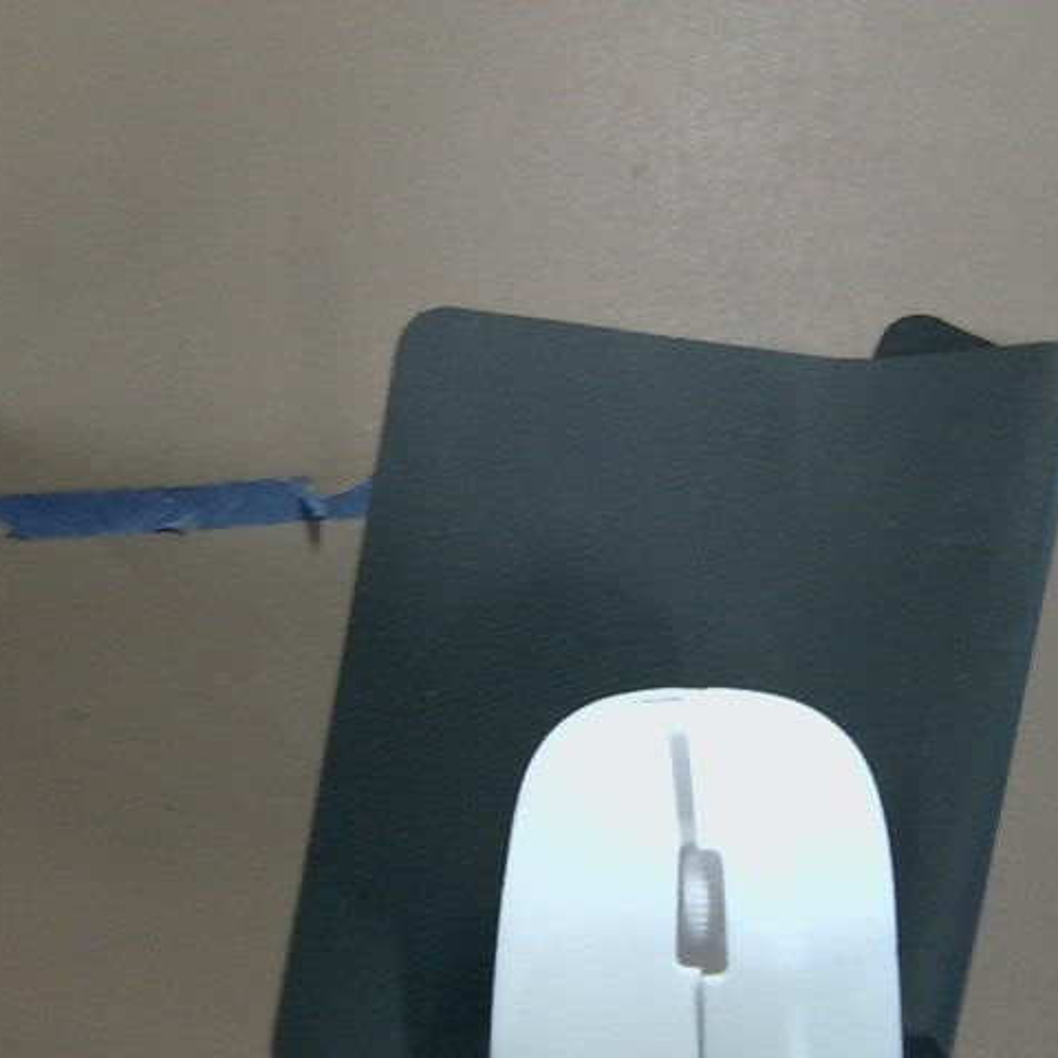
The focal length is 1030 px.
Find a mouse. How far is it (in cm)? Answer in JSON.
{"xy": [699, 876], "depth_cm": 14.2}
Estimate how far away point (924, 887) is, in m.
0.21
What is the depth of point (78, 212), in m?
0.23
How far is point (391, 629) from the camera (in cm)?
21.4
